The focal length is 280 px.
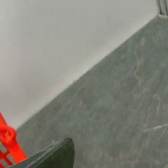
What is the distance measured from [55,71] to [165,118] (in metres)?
0.349

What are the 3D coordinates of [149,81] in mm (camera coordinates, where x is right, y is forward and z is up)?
(171, 713, 8)

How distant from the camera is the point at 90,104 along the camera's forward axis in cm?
73.6

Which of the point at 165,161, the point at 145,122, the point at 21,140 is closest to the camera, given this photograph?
the point at 165,161

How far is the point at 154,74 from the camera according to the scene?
723 mm

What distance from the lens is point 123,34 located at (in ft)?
2.944

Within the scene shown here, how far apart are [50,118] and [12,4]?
0.281 metres

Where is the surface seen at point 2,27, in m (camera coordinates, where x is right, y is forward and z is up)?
(-0.175, 0.705, 0.125)

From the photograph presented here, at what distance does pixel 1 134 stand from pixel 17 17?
38.7 cm

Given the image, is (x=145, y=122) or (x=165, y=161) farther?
(x=145, y=122)

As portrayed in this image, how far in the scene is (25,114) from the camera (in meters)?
0.794

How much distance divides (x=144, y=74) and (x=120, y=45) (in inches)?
7.11

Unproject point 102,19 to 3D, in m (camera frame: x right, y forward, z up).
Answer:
(0.058, 0.843, 0.189)

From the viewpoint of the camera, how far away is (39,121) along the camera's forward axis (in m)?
0.759

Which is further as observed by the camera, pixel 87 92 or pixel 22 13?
pixel 87 92

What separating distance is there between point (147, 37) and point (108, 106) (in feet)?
0.953

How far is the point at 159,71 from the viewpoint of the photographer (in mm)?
727

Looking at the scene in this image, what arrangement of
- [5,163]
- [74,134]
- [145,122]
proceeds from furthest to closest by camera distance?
[74,134], [145,122], [5,163]

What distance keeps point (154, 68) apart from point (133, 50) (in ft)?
0.375

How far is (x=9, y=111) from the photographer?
0.778 m

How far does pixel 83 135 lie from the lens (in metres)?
0.665

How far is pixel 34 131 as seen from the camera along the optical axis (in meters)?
0.740
